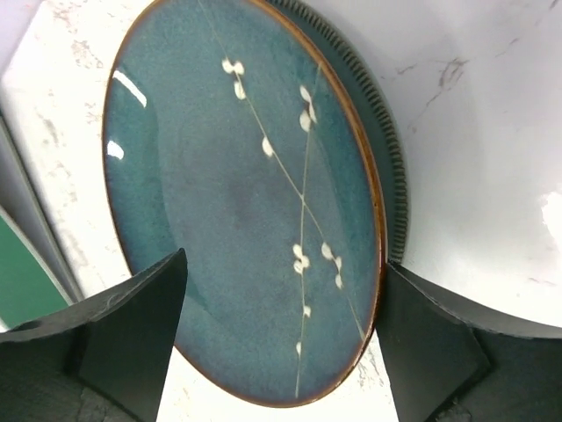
Less than 80 millimetres from the camera: is that where the spot at [316, 228] is? Yes or no?

No.

Which has more distance from the camera: the spot at [382, 373] or the spot at [128, 232]?

spot at [128, 232]

how far the spot at [128, 232] from the spot at [316, 228]
Use mm. A rough figure will do.

153

Relative to the camera, is the spot at [437, 37] nearer than the spot at [147, 273]? Yes or no?

No.

the depth at the spot at [378, 377], in mm? A rough figure will do.

200

Could you tell me how far apart the spot at [437, 37] and the spot at [378, 377] really are, in mm? A rough figure will do.

179

